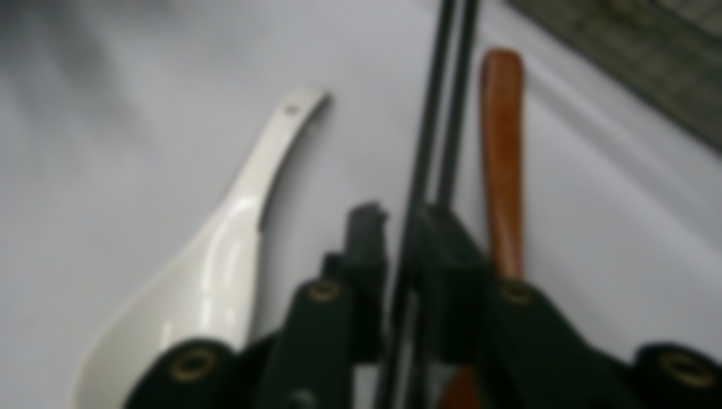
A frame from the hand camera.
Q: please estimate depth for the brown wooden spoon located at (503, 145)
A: 13.4 cm.
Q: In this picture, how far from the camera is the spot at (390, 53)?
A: 16.5 cm.
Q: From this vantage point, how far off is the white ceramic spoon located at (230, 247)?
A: 12.0 cm.
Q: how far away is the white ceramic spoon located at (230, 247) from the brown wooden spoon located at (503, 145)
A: 10.1 cm.
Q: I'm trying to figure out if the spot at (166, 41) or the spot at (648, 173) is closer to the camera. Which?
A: The spot at (648, 173).
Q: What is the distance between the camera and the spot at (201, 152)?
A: 15.1 cm.
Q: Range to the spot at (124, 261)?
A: 13.4 cm.
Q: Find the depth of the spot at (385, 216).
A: 12.3 cm.
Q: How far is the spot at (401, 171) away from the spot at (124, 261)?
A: 10.7 cm.
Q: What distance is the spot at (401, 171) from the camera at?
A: 14.0 cm.
